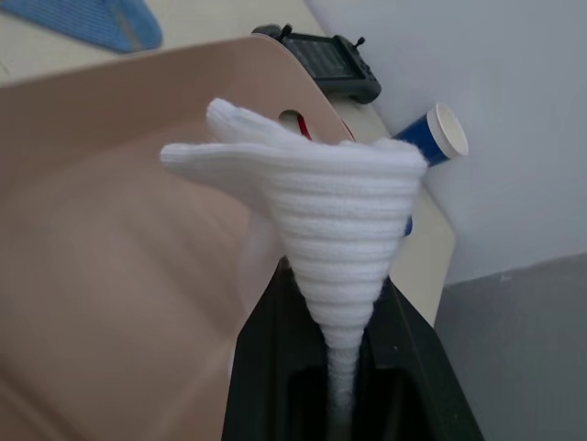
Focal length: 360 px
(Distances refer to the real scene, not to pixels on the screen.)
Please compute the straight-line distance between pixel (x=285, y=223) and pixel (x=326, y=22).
57.4 centimetres.
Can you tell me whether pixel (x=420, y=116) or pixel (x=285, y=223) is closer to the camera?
Pixel (x=285, y=223).
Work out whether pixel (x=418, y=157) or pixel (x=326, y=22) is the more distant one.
Pixel (x=326, y=22).
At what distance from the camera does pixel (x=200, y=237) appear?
26.0 centimetres.
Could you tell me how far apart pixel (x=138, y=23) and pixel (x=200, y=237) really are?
18.9 centimetres.
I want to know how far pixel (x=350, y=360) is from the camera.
5.9 centimetres.
